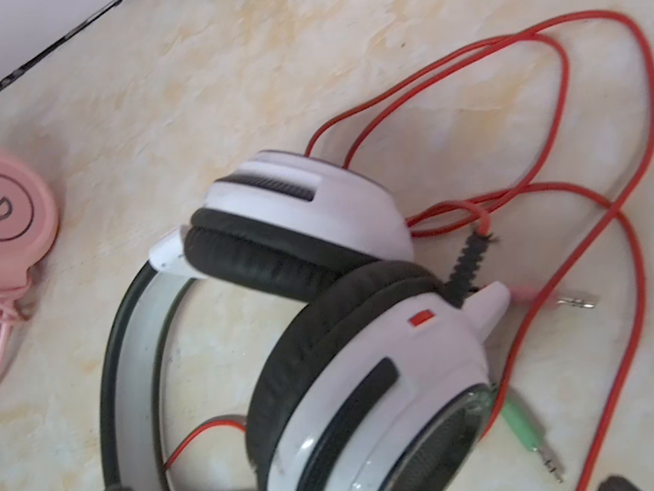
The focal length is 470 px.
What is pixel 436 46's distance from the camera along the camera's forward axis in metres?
0.270

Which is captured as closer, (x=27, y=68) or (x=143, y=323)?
(x=143, y=323)

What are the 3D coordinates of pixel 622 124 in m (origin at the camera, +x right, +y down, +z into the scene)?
(0.136, -0.052, 0.205)

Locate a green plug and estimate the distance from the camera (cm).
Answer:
(526, 424), 19.5 cm

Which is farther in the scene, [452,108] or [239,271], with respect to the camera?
[452,108]

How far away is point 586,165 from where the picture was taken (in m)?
0.209

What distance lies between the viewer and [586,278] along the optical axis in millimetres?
198

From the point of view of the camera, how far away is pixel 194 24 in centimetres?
40.8

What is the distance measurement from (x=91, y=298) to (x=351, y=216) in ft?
0.964

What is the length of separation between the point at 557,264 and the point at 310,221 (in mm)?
117

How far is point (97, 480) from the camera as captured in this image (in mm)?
330

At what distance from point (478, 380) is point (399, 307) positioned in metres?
0.037

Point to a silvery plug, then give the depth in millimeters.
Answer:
(576, 299), 197 millimeters

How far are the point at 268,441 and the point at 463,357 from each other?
0.068 m

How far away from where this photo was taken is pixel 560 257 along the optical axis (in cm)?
20.5

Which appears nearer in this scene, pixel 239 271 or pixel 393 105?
pixel 239 271

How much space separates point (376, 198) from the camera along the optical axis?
7.35 inches

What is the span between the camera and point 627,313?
0.610 ft

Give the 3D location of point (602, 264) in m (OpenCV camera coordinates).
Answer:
(0.120, 0.008, 0.195)
